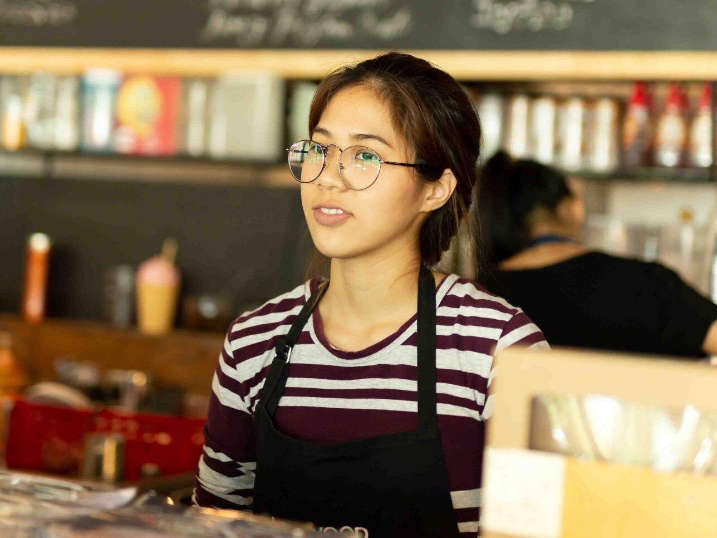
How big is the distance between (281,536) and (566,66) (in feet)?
7.18

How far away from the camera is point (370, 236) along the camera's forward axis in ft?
4.73

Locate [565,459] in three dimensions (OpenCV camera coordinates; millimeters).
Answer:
(172, 158, 879)

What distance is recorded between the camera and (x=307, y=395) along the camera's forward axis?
145 cm

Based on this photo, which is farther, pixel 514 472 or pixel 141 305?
pixel 141 305

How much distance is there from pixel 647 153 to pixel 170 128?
1466mm

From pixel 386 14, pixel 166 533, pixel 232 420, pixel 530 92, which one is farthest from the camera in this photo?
pixel 530 92

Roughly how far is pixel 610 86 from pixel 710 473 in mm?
3095

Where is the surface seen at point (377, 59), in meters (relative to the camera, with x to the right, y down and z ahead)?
(0.03, -0.30, 1.51)

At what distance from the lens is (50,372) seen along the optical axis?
3248mm

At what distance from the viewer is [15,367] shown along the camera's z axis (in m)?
3.11

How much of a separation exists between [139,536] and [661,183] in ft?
13.2

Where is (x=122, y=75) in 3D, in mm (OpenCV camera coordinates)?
(-763, -627, 3330)

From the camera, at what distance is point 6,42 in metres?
3.37

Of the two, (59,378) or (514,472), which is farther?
(59,378)

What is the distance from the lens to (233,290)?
329 cm

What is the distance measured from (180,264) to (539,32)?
4.35 ft

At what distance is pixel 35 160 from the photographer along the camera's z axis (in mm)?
3648

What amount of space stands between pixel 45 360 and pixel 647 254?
6.20 ft

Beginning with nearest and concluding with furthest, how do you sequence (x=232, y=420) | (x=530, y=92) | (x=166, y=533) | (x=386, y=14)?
1. (x=166, y=533)
2. (x=232, y=420)
3. (x=386, y=14)
4. (x=530, y=92)

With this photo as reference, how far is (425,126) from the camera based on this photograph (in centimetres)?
145

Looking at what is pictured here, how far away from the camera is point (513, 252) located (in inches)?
94.5
